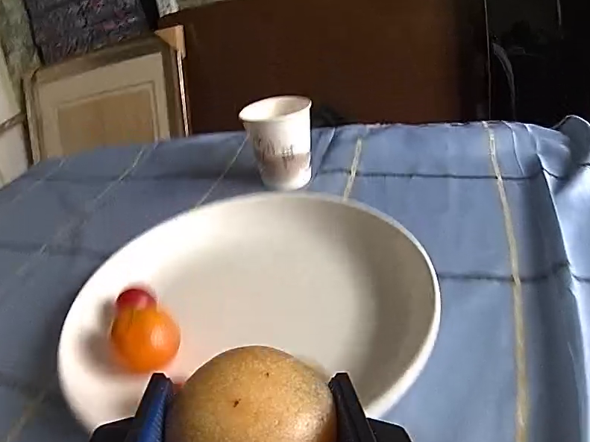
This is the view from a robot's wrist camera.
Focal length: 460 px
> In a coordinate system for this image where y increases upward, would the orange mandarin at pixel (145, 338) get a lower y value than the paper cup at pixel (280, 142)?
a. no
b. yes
b.
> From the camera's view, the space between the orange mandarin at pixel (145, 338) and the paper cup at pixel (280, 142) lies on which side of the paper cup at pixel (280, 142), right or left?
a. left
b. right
a.
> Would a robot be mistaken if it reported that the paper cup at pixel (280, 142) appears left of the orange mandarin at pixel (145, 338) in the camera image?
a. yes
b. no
a.
